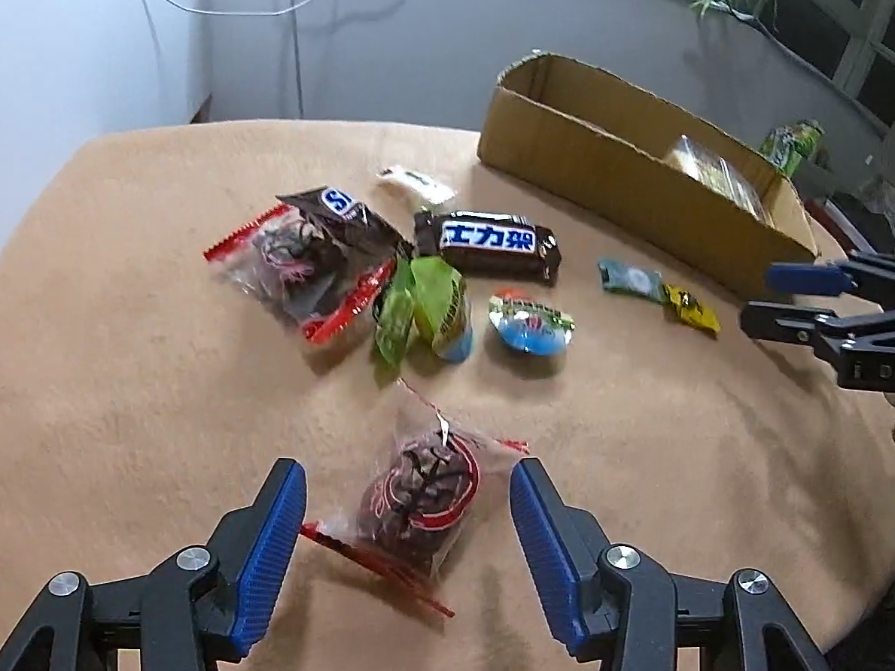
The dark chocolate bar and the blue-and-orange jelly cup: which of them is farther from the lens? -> dark chocolate bar
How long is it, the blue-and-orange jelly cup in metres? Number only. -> 0.040
